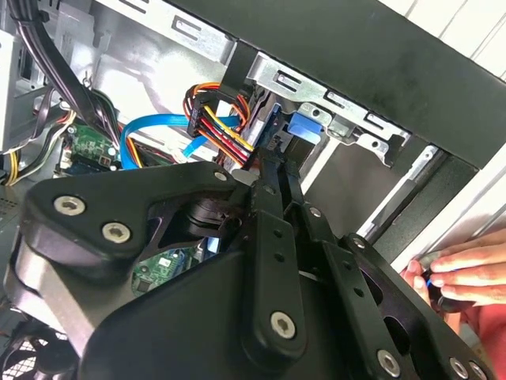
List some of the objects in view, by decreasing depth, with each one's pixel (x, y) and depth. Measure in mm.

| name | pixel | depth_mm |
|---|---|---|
| green circuit board | [149, 274] | 404 |
| black computer fan | [34, 350] | 345 |
| green circuit board | [88, 143] | 315 |
| black cable bundle | [92, 108] | 205 |
| multicolored power cable | [228, 140] | 166 |
| blue plastic latch | [300, 126] | 153 |

